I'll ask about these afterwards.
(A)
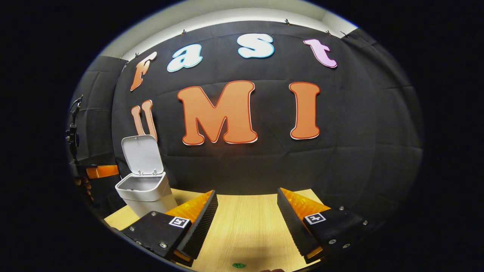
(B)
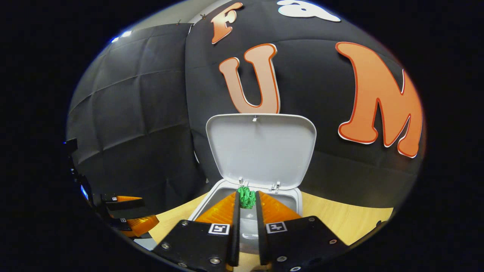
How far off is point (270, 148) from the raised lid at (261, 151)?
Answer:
around 19 mm
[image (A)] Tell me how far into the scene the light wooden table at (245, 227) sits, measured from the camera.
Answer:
around 410 mm
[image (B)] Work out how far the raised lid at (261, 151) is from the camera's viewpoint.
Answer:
around 224 mm
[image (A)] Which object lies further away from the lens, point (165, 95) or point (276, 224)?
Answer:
point (165, 95)
